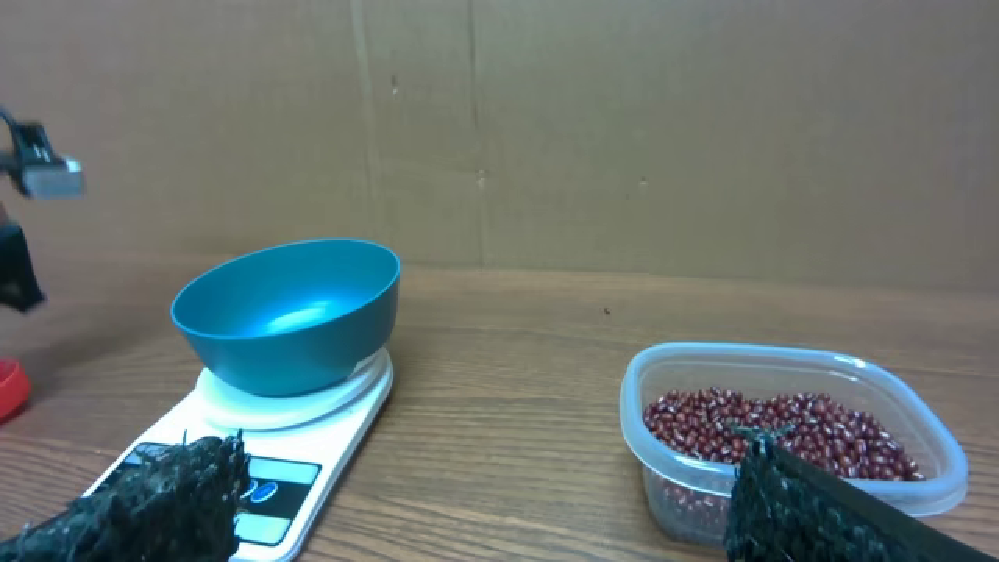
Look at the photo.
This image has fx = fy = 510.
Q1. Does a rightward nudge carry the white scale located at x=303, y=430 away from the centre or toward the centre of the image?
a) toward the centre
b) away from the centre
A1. a

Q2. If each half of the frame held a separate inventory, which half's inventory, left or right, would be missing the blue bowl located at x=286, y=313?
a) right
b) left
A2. a

